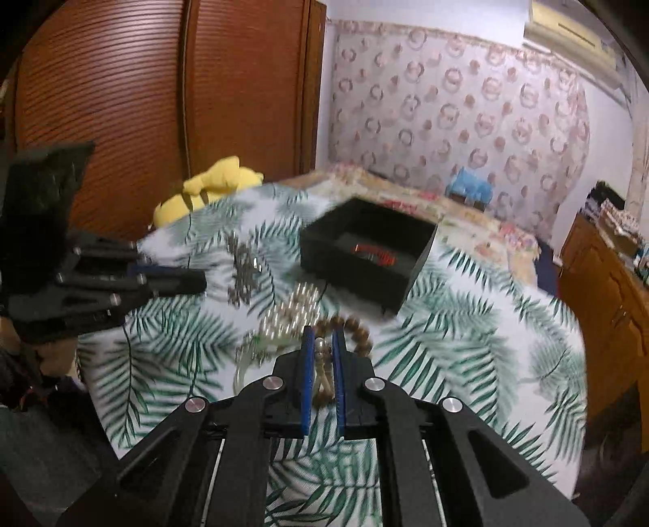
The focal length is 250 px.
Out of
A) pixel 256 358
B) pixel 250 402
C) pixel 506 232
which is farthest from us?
pixel 506 232

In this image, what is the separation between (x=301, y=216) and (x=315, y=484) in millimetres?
375

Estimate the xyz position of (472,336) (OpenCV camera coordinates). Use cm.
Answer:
(16.1, 6.8, 23.0)

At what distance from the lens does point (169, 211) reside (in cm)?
62.2

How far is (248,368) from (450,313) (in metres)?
0.220

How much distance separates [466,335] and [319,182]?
46.11 inches

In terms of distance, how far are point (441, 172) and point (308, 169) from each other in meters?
1.124

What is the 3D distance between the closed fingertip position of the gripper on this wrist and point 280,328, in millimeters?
107

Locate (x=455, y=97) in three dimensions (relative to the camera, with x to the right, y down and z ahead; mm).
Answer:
(1035, -1372, 1388)

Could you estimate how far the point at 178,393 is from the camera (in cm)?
17.4

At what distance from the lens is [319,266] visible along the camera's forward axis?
0.922 ft

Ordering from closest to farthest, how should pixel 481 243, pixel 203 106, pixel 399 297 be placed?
pixel 399 297
pixel 203 106
pixel 481 243

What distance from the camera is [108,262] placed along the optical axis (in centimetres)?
13.6

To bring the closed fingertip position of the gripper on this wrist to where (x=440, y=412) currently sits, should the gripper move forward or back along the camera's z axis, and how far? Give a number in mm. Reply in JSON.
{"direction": "back", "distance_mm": 65}

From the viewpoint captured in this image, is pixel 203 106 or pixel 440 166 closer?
pixel 203 106

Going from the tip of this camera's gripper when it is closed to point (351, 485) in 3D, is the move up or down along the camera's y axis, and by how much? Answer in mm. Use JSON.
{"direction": "down", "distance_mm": 113}

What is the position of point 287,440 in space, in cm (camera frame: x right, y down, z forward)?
(-2.6, 12.5, 15.5)

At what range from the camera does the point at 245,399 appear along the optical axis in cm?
6.9

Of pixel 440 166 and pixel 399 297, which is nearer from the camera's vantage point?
pixel 399 297

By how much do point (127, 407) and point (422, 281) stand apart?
1.159ft

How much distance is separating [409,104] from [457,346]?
210.5cm

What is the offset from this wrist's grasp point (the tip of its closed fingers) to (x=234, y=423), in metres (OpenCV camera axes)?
(-0.027, 0.006, -0.070)

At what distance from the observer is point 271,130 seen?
1.135 m

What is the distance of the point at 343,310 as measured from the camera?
0.845ft

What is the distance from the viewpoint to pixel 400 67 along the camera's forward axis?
4.797 ft

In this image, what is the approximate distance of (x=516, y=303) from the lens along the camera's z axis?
26.7 cm

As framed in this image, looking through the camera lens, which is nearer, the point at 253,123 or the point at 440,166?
the point at 253,123
